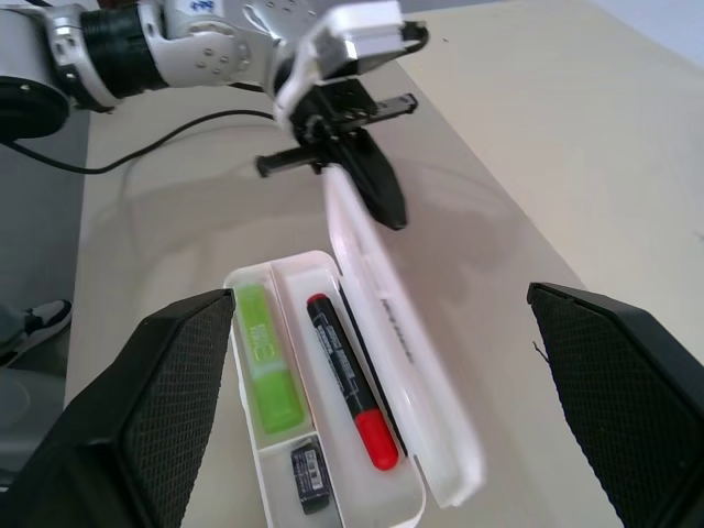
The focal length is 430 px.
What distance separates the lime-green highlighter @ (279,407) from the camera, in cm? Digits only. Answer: 26.4
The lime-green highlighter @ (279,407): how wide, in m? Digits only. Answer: 0.023
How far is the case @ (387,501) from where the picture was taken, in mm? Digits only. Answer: 250
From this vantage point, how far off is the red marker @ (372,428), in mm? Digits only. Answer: 248
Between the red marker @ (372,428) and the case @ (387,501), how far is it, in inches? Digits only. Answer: 1.8
